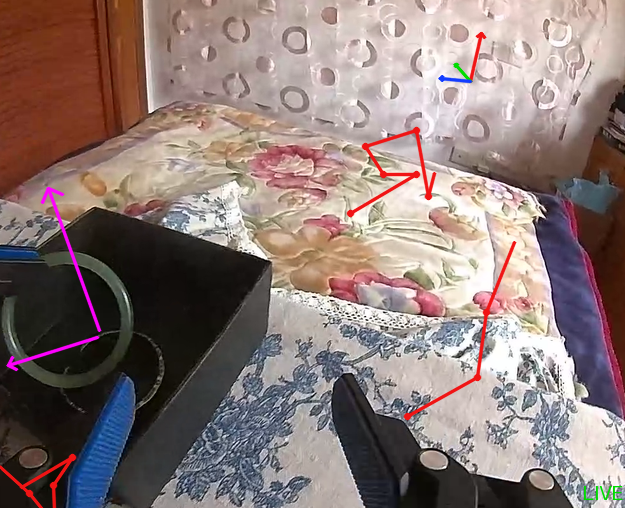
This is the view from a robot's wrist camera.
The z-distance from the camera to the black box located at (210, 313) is 0.21 m.
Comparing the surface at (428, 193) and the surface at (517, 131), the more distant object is the surface at (517, 131).
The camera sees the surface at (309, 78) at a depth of 1.86 m.
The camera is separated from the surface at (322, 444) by 0.18 m.
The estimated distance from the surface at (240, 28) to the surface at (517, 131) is 1.47 m.
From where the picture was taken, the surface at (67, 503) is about 0.05 m away.
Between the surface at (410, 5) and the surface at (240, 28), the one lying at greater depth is the surface at (240, 28).
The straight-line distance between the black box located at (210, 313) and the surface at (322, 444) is 0.09 m.
